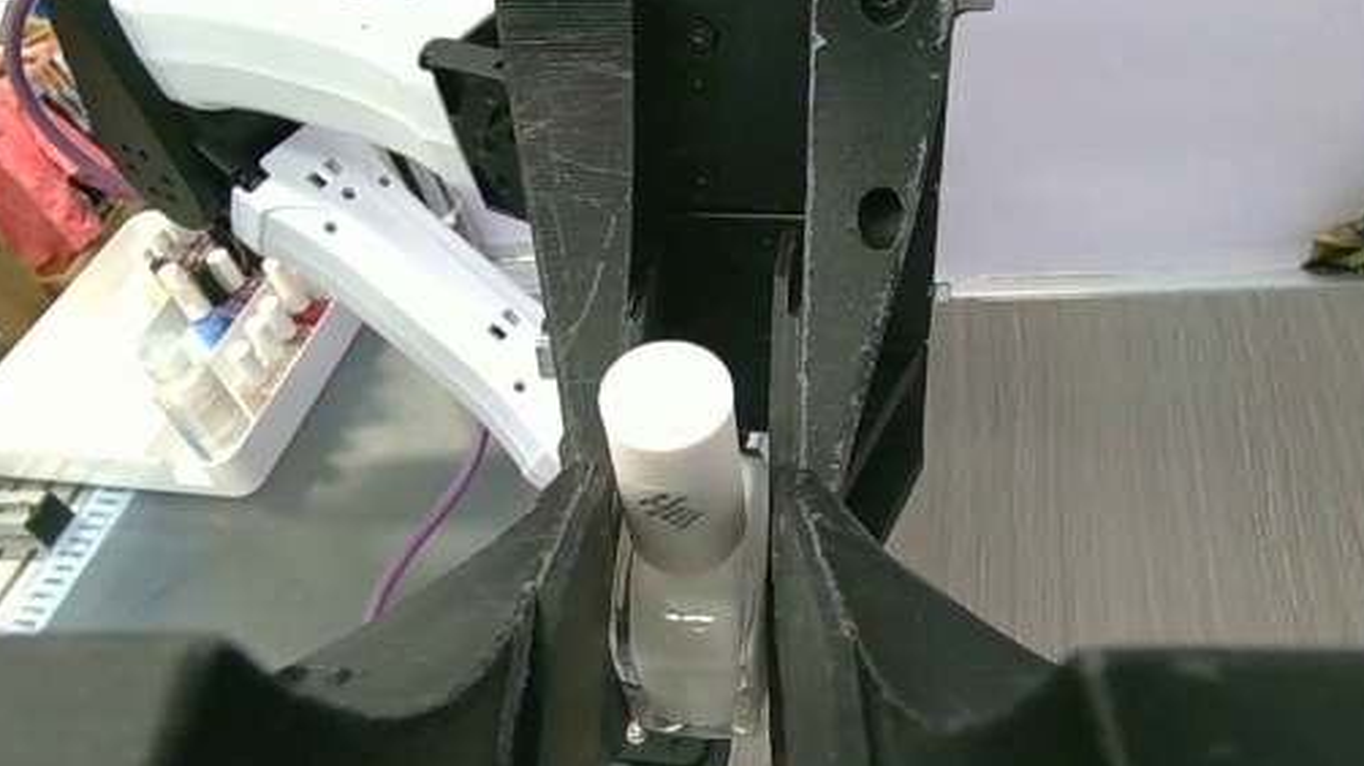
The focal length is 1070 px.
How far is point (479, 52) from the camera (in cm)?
31.5
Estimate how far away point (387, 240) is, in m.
0.473
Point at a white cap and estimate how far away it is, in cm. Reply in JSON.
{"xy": [669, 422], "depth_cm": 12.3}
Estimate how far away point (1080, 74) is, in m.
0.649
